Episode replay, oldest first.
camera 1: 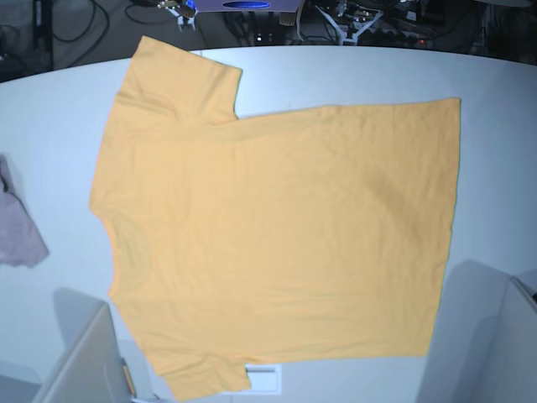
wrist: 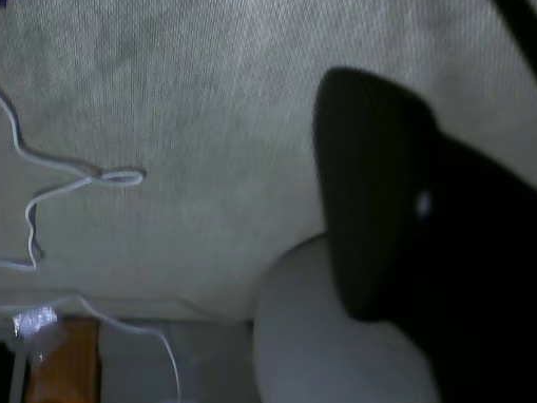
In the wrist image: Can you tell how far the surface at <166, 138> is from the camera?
861 mm
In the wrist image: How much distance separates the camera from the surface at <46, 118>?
789 mm
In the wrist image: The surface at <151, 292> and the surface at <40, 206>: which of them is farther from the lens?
the surface at <151, 292>
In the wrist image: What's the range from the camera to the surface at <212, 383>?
1523 mm
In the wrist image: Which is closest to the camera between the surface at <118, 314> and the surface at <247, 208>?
the surface at <247, 208>
